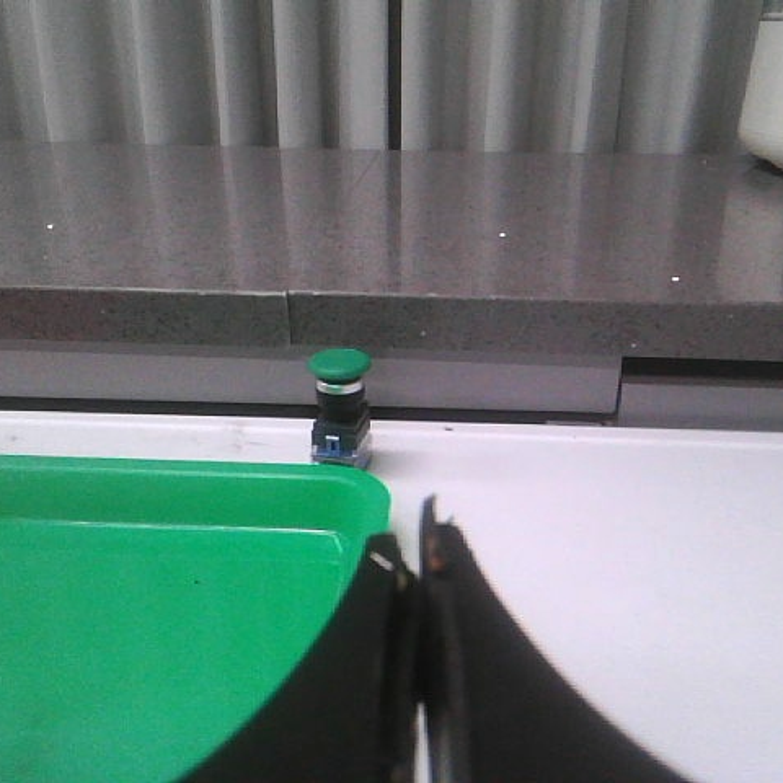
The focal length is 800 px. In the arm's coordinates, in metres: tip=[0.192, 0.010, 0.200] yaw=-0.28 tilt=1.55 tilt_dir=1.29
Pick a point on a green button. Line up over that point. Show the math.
Green button: pixel (340, 406)
Going straight down, the gripper lands: below the image
Error right in the image ≈ -0.046 m
Error up in the image ≈ 0.340 m
Image right, in the arm's axes = (cos(yaw), sin(yaw)) = (cos(-0.28), sin(-0.28)) = (0.961, -0.276)
Image up, in the arm's axes = (-sin(yaw), cos(yaw)) = (0.276, 0.961)
Move = error right × image right + error up × image up = -0.046 × (0.961, -0.276) + 0.340 × (0.276, 0.961) = (0.050, 0.339) m
New position = tip + move = (0.192, 0.010) + (0.050, 0.339) = (0.242, 0.349) m
Distance to move = √(0.050² + 0.339²) = 0.343 m
Lined up to begin with (within 0.02 m)? 0.343 ≥ 0.02, so no
